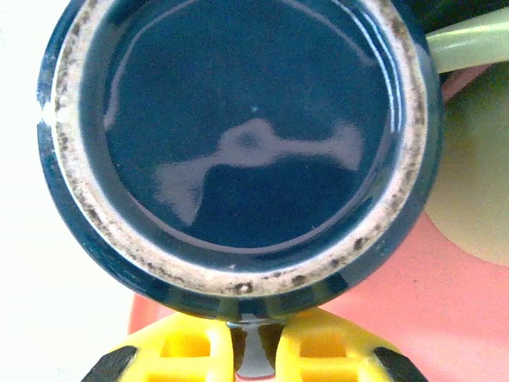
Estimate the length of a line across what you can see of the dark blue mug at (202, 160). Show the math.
Real size ≈ 7.4 cm
Opposite edges: (42, 160), (437, 160)
Size in the image = 437 - 42 = 395 px
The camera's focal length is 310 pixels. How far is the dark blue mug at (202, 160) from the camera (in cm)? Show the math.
Depth = focal length * real size / size in the image = 310 * 7.4 / 395 = 5.8 cm
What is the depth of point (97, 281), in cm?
15.7
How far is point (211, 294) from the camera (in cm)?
5.6
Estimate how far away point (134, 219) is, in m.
0.059
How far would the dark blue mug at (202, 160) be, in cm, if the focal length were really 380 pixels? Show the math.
Depth = focal length * real size / size in the image = 380 * 7.4 / 395 = 7.1 cm
